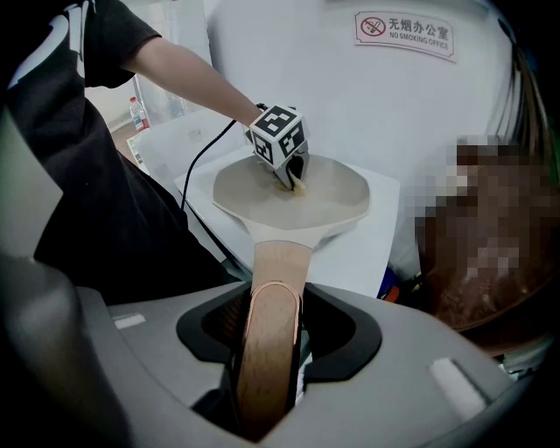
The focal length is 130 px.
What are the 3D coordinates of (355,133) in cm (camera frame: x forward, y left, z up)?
(32.4, -22.7, 26.2)

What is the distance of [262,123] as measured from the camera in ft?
0.60

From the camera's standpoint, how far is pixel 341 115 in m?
0.32

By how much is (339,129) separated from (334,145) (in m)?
0.06

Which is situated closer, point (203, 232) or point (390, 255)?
point (390, 255)

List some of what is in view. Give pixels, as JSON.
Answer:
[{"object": "pan", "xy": [337, 197]}]

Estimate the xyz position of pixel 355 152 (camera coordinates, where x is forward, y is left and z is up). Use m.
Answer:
(0.359, -0.239, 0.215)

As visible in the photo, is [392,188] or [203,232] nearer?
[392,188]

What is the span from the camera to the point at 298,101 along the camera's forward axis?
0.37m

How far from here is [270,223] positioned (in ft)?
0.91

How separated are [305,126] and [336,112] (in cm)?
25.8

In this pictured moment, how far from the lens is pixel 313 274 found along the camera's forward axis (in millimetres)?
173

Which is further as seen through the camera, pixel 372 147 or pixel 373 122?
pixel 372 147

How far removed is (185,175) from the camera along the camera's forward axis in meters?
0.49

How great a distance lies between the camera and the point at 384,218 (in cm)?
21.8

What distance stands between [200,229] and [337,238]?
2.650ft

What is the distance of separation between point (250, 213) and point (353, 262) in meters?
0.23

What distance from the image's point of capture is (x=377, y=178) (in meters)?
0.31
